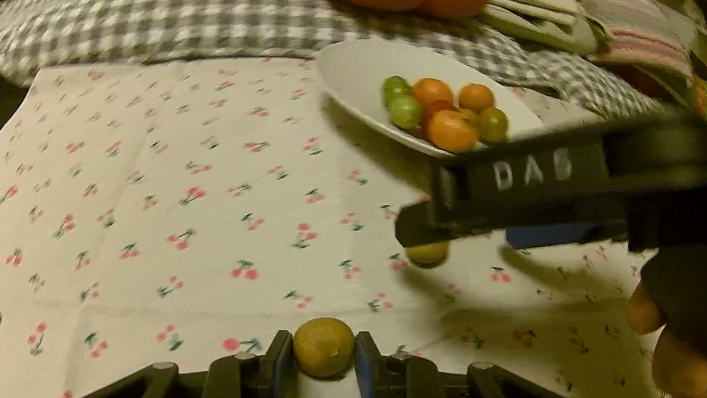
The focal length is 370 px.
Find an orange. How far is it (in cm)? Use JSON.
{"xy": [449, 131], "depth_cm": 24.1}
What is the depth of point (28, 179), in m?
0.21
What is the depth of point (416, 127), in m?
0.28
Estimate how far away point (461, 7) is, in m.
0.37
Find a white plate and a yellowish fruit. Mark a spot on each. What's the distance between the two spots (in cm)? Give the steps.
White plate: pixel (352, 68), depth ≈ 30.2 cm
Yellowish fruit: pixel (322, 341), depth ≈ 14.4 cm
Difference in the image plane ≈ 20.0 cm
Depth difference = 30.2 - 14.4 = 15.8 cm
Total distance = √(difference in the image plane² + depth difference²) = √(20.0² + 15.8²) = 25.5 cm
